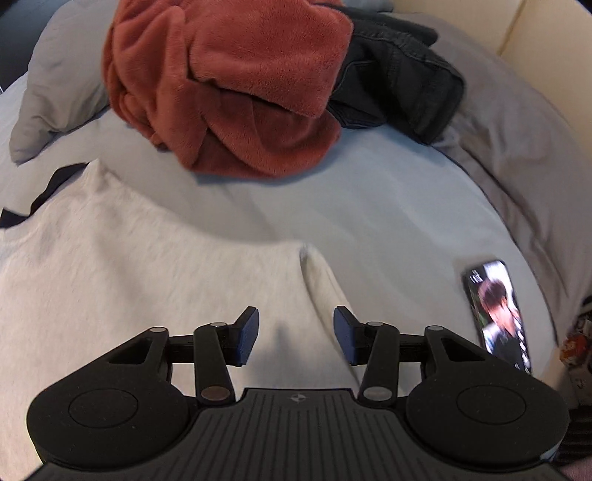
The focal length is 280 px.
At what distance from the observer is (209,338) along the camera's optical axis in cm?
9.1

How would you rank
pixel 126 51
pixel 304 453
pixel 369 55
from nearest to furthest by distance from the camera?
pixel 304 453, pixel 126 51, pixel 369 55

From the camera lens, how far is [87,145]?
0.316 metres

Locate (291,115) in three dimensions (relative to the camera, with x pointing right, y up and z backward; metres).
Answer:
(-0.007, 0.132, -0.257)

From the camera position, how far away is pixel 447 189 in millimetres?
305

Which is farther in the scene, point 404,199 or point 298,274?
point 404,199

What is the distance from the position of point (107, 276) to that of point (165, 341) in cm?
19.4

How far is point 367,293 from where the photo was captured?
24.2 centimetres

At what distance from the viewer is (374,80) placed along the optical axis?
0.271 meters

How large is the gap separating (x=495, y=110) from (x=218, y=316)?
44.8 centimetres

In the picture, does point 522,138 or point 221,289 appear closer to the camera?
point 221,289

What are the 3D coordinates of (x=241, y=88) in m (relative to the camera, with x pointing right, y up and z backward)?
(-0.046, 0.128, -0.196)

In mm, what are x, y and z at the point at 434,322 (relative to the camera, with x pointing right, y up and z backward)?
(129, -71, -231)

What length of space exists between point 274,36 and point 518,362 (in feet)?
1.285

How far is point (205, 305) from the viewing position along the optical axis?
204 mm

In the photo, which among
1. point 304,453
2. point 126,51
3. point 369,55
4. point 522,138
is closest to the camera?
point 304,453

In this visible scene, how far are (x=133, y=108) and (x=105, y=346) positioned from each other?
30.0cm

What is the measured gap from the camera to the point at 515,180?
0.941 ft

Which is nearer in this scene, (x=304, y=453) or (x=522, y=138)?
(x=304, y=453)

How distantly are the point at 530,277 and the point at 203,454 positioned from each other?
1.245 feet

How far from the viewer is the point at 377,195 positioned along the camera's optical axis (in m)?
0.291

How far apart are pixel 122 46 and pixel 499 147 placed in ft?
1.569

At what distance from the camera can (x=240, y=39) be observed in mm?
173
